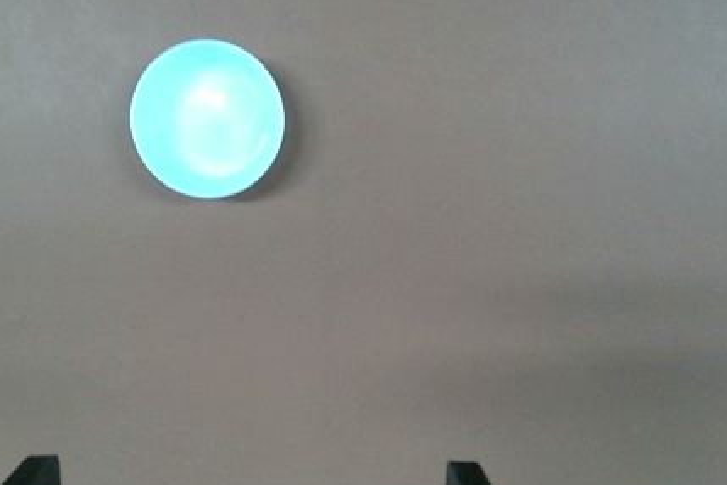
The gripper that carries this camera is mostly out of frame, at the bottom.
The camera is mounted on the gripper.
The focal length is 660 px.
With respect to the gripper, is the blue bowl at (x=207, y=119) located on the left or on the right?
Left.

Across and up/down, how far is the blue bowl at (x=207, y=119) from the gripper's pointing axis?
0.063 m to the left, then 0.111 m up.

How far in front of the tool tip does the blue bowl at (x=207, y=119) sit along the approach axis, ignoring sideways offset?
0.390 m.

